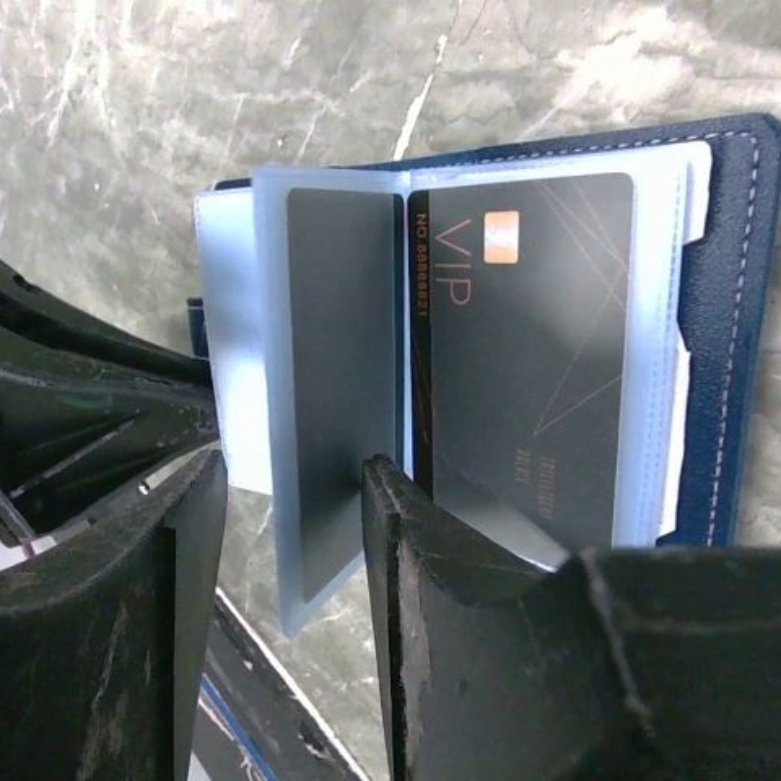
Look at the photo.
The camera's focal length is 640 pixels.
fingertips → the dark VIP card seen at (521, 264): 6 centimetres
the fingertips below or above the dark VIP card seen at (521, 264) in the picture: below
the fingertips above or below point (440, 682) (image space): above
